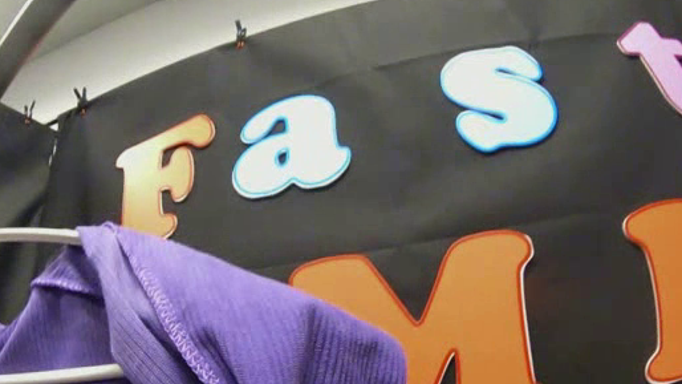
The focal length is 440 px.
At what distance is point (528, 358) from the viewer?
527 mm

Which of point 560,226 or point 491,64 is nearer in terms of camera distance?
point 560,226

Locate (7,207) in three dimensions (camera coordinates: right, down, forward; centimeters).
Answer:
(-97.0, 2.6, 97.0)

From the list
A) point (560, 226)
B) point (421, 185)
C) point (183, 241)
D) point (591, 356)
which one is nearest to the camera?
point (591, 356)

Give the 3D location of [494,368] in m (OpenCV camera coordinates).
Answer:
(0.230, 0.277, 0.537)

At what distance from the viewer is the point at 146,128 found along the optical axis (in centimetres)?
106.0

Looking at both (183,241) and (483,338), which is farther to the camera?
(183,241)

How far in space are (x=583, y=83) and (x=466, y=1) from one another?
1.248 ft

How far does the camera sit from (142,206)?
0.922 meters

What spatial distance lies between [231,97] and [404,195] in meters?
0.536

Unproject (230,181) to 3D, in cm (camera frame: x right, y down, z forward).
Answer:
(-22.7, -2.7, 85.9)

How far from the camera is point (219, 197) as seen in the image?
0.849 metres

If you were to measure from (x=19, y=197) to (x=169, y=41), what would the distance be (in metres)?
1.467

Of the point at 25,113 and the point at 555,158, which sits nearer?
the point at 555,158

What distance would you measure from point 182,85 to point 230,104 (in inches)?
9.14

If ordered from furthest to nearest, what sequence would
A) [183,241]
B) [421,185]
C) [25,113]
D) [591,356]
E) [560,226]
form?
1. [25,113]
2. [183,241]
3. [421,185]
4. [560,226]
5. [591,356]

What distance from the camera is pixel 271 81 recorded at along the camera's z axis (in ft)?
3.193

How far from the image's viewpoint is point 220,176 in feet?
2.873

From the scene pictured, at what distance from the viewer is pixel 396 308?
2.047 ft

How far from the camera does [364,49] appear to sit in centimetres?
92.3

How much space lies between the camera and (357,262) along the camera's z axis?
0.682 m

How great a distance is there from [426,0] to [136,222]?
3.060ft

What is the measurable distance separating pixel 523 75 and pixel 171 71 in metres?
0.961
